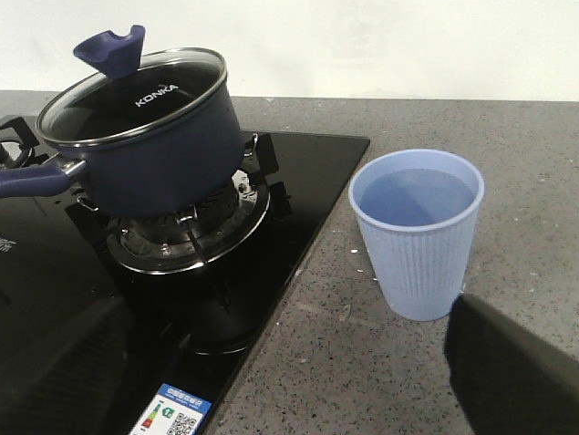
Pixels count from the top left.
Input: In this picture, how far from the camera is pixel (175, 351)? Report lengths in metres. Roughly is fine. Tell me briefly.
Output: 0.36 metres from the camera.
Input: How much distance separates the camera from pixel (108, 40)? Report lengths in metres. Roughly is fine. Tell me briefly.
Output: Somewhere near 0.37 metres.
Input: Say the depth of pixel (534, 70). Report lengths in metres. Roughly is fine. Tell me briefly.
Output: It's roughly 0.49 metres from the lens.
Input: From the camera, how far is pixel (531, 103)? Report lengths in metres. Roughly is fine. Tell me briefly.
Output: Looks like 0.51 metres.
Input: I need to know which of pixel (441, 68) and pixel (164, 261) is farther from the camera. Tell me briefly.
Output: The more distant is pixel (441, 68).
